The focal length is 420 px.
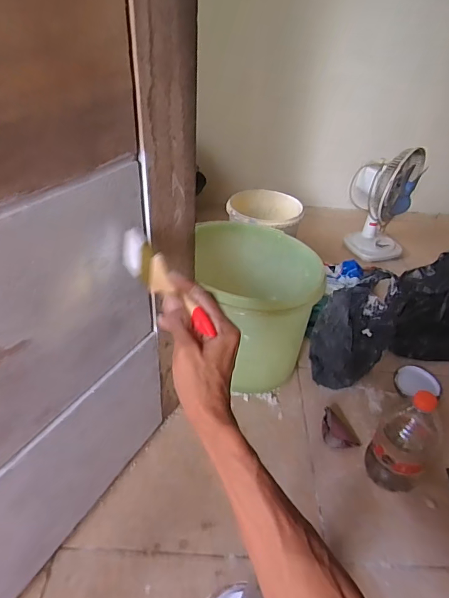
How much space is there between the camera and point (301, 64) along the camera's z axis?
144.2 centimetres

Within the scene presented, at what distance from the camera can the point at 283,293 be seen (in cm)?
90.4

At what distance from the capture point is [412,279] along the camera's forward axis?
1115 millimetres

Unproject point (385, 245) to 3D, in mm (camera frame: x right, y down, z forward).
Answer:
(537, -178, 1393)

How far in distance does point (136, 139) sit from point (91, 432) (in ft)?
1.288

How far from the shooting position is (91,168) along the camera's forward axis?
1.396 feet

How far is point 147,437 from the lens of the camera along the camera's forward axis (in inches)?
29.57

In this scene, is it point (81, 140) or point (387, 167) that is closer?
point (81, 140)

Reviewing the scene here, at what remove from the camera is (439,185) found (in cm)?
180.4

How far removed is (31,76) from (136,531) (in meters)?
0.621

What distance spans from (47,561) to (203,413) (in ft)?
1.381

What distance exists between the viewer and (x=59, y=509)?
570 millimetres

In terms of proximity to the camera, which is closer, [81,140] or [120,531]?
[81,140]

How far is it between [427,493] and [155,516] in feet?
1.511

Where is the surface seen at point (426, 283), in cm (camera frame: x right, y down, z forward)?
(51.5, -4.1, 107.0)

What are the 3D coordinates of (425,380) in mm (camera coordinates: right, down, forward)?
(432, 175, 900)

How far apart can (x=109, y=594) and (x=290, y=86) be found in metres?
1.506

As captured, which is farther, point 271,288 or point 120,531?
point 271,288

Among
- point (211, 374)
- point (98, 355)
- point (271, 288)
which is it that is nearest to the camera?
point (211, 374)

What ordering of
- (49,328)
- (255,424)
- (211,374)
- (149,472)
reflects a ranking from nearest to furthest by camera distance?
1. (211,374)
2. (49,328)
3. (149,472)
4. (255,424)

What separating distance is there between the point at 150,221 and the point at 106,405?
0.270m

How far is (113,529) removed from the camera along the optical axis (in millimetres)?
644

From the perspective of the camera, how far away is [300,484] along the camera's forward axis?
0.730 m
